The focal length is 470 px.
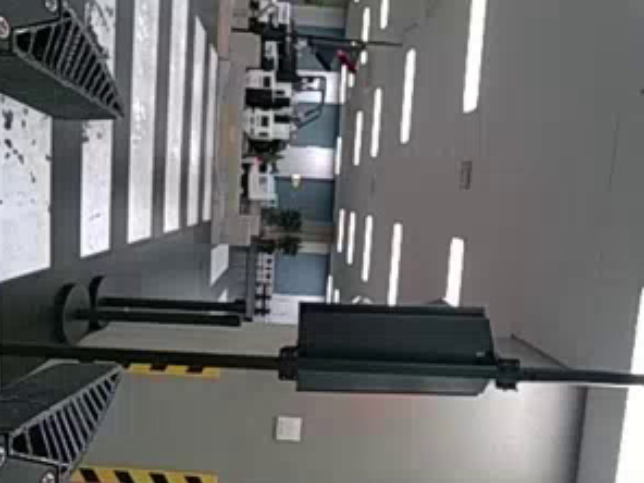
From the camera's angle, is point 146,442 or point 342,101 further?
point 342,101

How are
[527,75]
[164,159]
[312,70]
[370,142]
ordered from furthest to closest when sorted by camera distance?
[312,70] > [370,142] > [164,159] > [527,75]

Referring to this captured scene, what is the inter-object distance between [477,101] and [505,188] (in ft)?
3.576

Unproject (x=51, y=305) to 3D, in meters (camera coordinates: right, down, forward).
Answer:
(-1.297, 0.308, 2.158)

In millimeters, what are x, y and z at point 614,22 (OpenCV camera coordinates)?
(1500, -1128, 2511)

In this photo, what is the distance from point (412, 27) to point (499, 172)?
400.9 cm

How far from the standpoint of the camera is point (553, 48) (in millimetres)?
3080

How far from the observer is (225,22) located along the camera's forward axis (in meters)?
6.217

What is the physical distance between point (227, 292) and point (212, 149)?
135.43 inches

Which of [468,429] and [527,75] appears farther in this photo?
[527,75]

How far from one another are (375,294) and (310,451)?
5.465 meters

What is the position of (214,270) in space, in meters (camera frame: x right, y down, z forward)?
(-1.660, 0.452, 7.132)

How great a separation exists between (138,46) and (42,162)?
149.5 cm

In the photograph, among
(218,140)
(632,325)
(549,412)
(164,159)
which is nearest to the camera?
(632,325)

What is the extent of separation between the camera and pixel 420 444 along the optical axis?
247.5 centimetres

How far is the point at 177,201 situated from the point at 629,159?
3.625 metres

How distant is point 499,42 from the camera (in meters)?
3.909

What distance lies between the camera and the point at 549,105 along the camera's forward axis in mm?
3087

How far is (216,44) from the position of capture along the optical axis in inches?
239.58

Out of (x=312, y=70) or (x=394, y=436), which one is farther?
(x=312, y=70)

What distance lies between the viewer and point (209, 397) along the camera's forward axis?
2.388 meters

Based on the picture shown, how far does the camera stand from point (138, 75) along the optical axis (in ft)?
10.384

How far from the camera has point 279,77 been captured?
9802 mm
